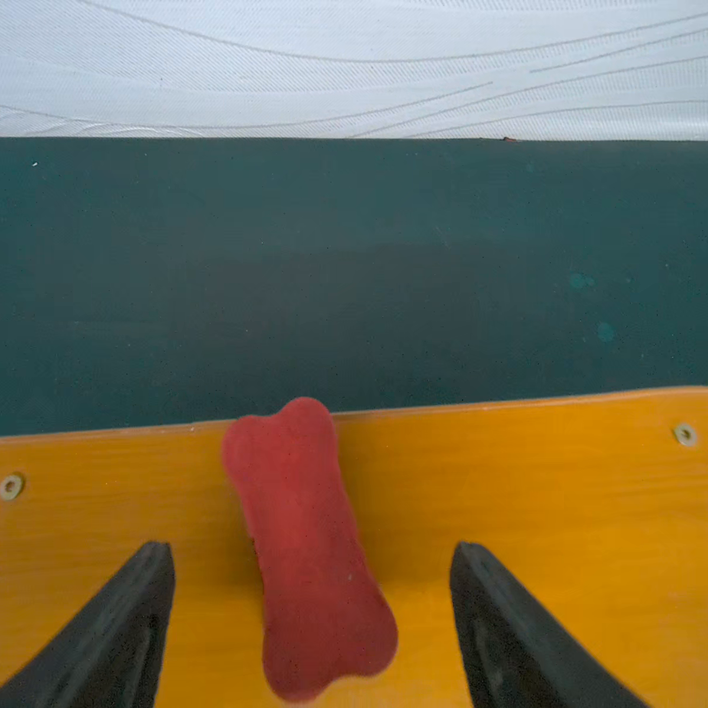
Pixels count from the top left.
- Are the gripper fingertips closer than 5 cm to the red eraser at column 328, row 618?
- Yes
